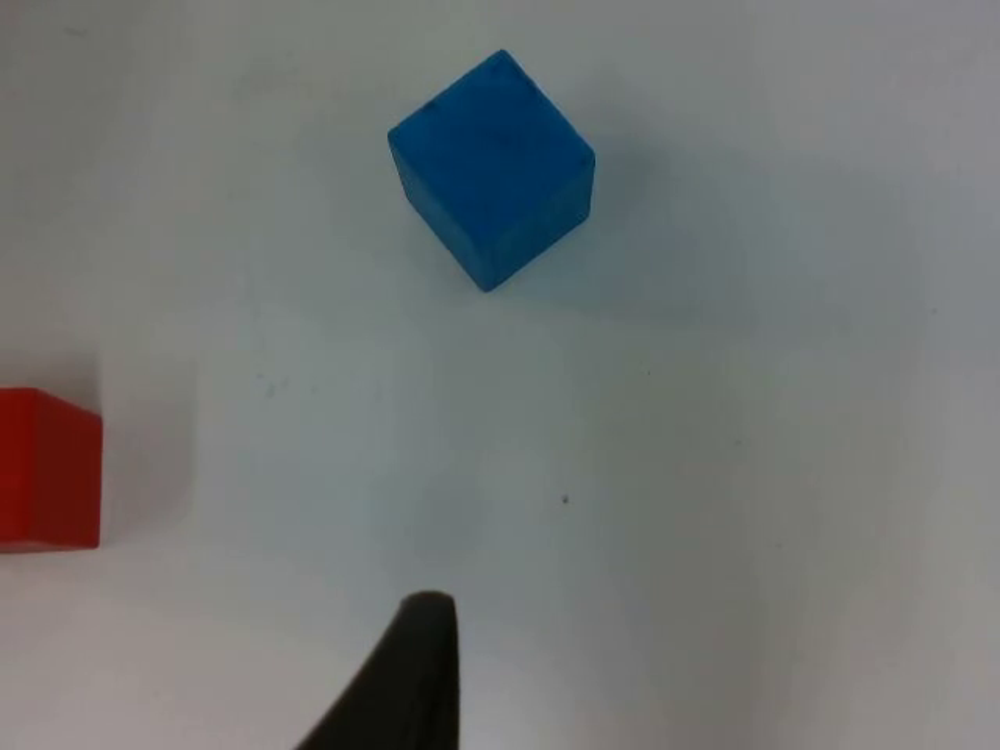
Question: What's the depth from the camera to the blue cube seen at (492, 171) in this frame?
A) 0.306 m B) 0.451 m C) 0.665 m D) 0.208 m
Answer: A

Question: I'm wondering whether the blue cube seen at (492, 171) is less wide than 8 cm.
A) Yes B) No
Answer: A

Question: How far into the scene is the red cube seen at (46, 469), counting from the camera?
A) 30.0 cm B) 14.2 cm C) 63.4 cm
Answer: A

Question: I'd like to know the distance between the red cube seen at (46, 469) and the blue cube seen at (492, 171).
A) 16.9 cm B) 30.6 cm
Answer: A

